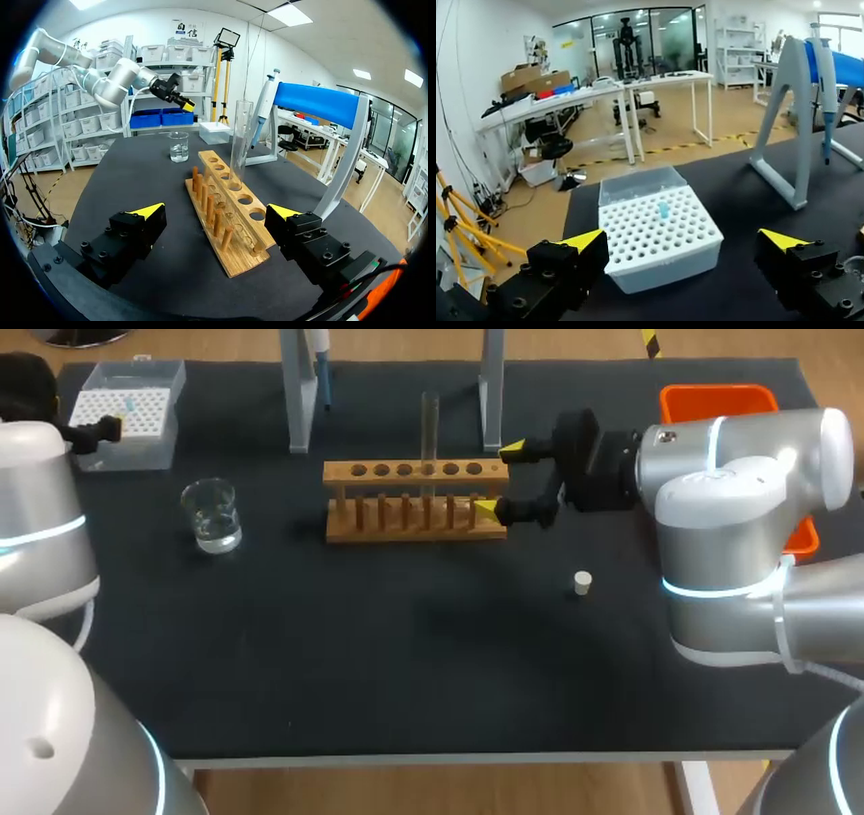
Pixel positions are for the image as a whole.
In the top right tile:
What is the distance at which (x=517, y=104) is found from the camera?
4.890ft

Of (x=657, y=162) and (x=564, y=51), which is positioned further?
(x=564, y=51)

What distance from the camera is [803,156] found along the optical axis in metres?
0.244

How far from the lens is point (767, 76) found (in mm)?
4145

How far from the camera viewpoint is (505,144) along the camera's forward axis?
215.6cm

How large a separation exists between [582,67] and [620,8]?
1.896 meters

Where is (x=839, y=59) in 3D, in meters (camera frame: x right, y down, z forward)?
(0.334, -0.189, 0.214)

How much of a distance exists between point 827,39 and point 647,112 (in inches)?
127.78

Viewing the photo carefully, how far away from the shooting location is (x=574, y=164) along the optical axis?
217.6 centimetres

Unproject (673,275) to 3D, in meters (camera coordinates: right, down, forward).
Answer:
(0.022, 0.131, 0.206)

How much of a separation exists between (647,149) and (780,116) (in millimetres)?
2061

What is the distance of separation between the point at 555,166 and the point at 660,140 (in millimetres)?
1211

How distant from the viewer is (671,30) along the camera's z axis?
490.1cm

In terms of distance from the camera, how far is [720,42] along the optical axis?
393.3cm

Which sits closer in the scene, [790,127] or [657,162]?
[657,162]

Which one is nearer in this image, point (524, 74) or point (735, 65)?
point (524, 74)

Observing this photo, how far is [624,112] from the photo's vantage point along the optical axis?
1.720 meters
